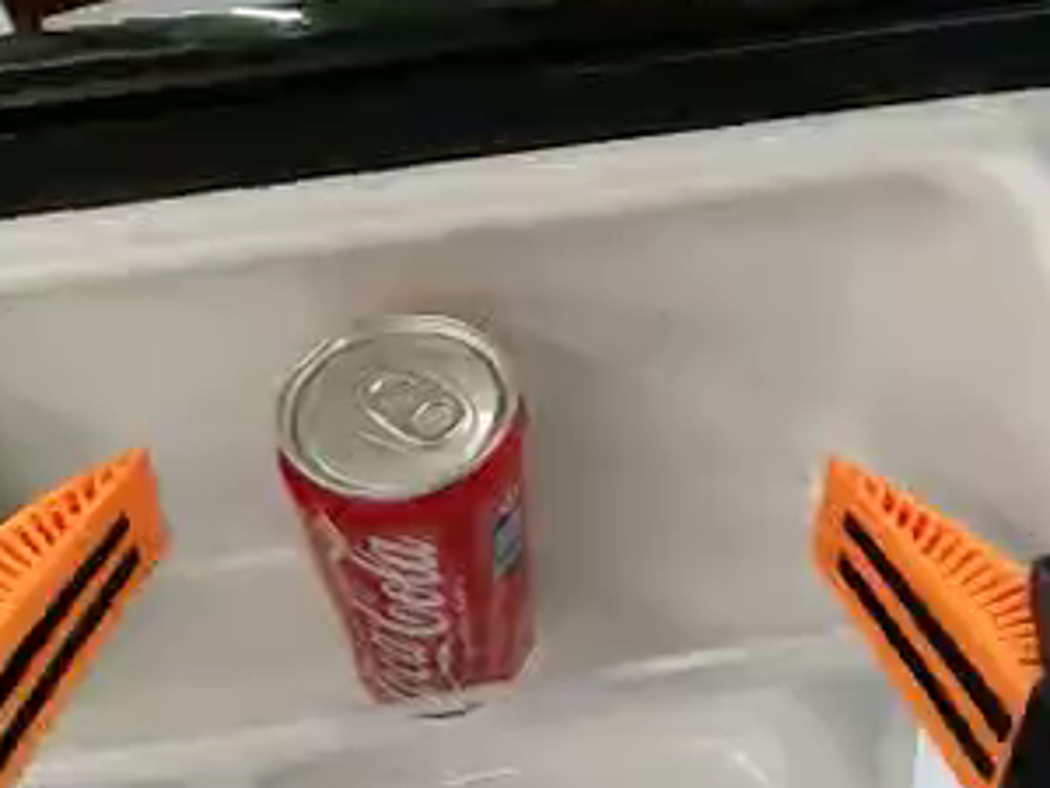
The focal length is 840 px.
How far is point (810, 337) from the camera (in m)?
0.23
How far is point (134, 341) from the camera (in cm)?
21.0
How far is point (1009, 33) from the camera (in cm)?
17.9
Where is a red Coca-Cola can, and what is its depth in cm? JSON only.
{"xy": [400, 418], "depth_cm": 18.3}
